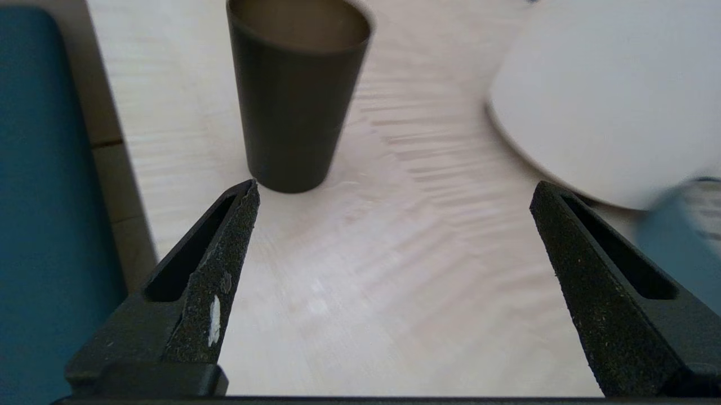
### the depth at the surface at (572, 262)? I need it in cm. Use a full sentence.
The surface at (572, 262) is at a depth of 9.9 cm.

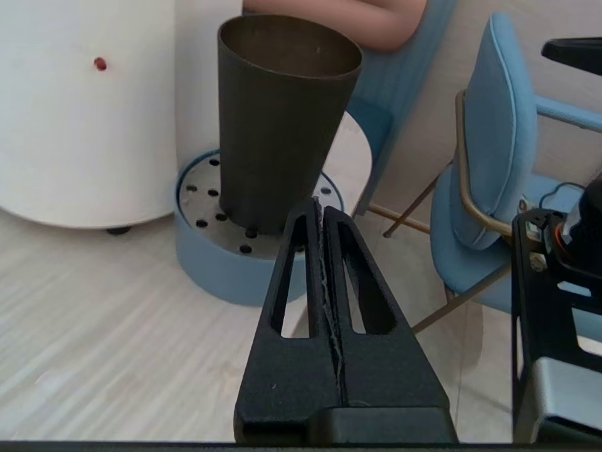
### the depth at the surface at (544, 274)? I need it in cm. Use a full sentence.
The surface at (544, 274) is at a depth of 43.8 cm.

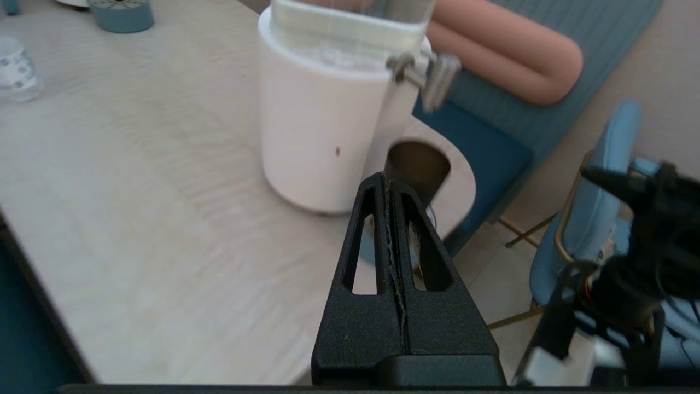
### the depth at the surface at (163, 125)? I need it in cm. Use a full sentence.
The surface at (163, 125) is at a depth of 62.4 cm.

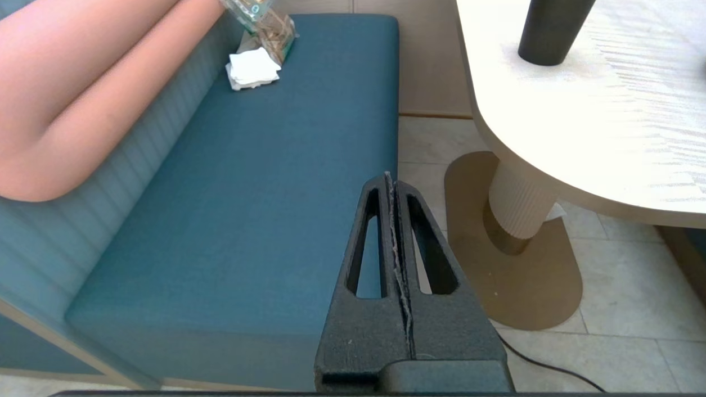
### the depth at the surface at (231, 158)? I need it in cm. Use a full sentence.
The surface at (231, 158) is at a depth of 78.8 cm.

